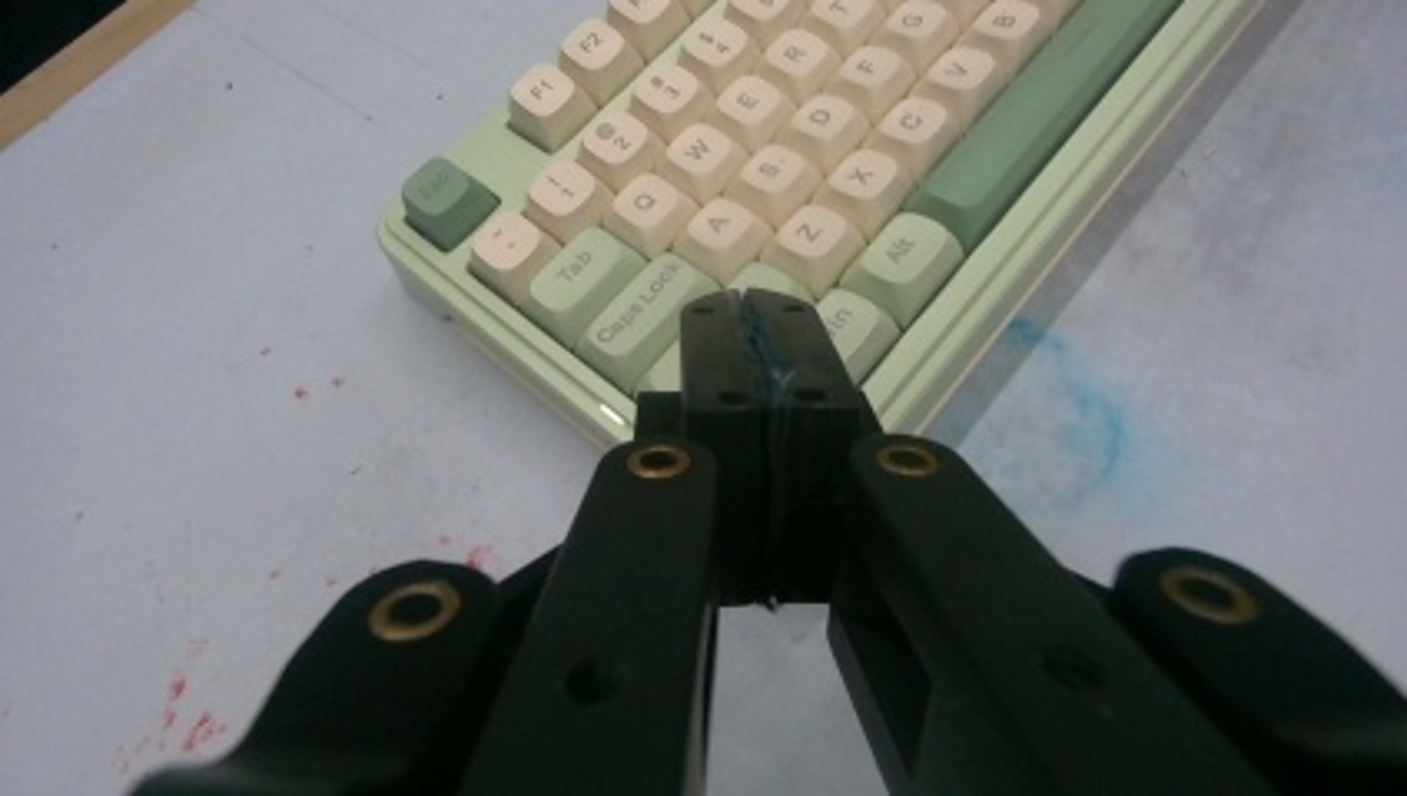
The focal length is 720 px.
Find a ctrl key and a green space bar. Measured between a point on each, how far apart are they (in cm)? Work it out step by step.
Ctrl key: pixel (446, 197), depth ≈ 17.6 cm
Green space bar: pixel (963, 197), depth ≈ 15.4 cm
Gap in the image plane ≈ 11.9 cm
Depth gap = 17.6 − 15.4 = 2.2 cm
Distance = √(gap in the image plane² + depth gap²) = √(11.9² + 2.2²) = 12.1 cm
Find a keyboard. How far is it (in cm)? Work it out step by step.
Position in the image: (861, 157)
Edge pixels: (383, 222), (1086, 222)
Apparent size = 1086 − 383 = 703 px
True size ≈ 17.4 cm
Depth = focal length × true size ÷ apparent size = 720 × 17.4 ÷ 703 = 17.8 cm
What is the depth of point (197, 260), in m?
0.246
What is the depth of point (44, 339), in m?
0.244
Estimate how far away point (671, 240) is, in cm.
17.0
